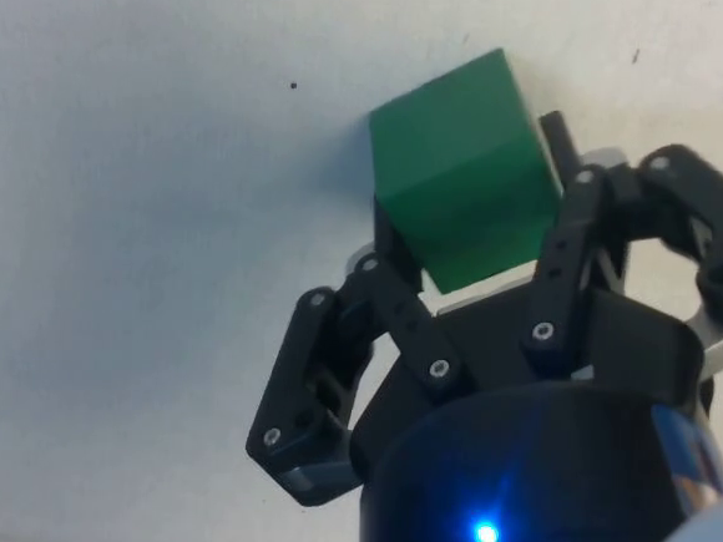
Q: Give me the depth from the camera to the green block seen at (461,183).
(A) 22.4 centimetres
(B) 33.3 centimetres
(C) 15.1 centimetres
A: (A) 22.4 centimetres
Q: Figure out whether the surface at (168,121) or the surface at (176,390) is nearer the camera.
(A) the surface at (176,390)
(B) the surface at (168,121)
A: (B) the surface at (168,121)
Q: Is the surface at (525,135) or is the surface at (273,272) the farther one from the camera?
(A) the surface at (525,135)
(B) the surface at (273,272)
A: (B) the surface at (273,272)
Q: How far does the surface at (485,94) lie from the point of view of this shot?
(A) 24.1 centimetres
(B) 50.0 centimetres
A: (A) 24.1 centimetres
